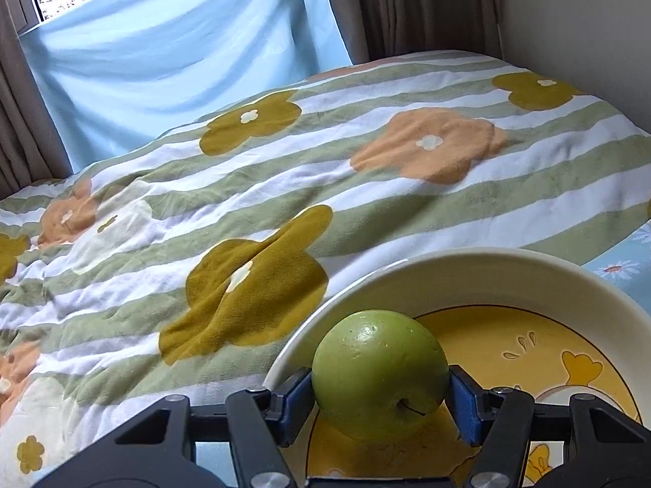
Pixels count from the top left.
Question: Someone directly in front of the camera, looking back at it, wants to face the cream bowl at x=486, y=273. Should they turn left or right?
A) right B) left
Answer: B

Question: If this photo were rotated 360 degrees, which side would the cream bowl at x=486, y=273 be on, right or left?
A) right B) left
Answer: A

